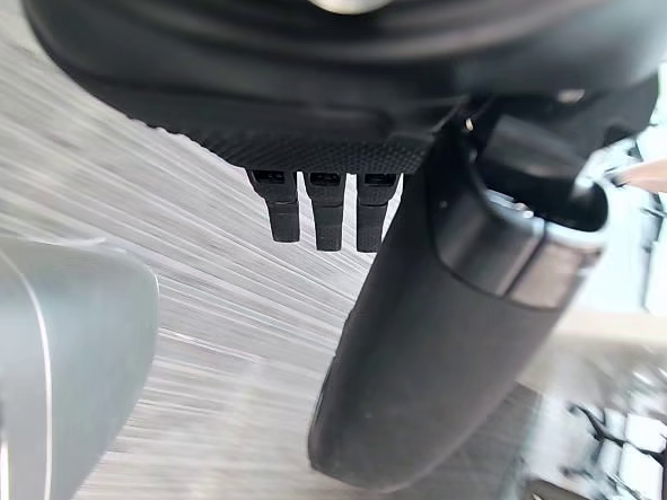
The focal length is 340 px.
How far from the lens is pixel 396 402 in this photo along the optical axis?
0.229ft

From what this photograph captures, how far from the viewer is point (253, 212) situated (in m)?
0.742

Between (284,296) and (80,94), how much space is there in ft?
1.634

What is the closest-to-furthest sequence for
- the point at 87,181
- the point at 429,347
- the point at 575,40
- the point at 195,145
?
the point at 575,40
the point at 429,347
the point at 87,181
the point at 195,145

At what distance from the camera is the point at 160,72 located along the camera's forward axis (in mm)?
48

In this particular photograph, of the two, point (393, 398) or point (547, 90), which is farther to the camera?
point (393, 398)

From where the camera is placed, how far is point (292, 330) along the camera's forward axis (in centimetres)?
79.9

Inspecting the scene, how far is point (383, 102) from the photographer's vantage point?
1.89 inches

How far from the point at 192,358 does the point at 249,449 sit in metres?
0.251

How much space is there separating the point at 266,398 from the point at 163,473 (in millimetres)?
224

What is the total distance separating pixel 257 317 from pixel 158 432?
0.888ft

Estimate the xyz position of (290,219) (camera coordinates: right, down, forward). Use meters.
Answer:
(-0.019, -0.013, 0.152)

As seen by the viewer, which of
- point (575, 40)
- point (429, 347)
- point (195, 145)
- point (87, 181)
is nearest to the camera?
point (575, 40)

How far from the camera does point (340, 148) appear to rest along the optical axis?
70 mm

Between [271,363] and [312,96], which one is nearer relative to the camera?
[312,96]

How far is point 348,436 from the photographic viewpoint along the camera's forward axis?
0.079 m

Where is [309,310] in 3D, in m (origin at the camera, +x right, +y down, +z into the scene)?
(-0.057, 0.150, 0.829)

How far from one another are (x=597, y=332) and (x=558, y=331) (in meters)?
0.065

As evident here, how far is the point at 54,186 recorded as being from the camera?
545mm

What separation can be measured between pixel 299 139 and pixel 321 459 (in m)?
0.083

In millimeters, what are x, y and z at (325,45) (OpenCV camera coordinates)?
(-1, -25, 43)

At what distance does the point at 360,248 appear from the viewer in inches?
6.38

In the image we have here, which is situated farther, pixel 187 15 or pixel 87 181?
pixel 87 181
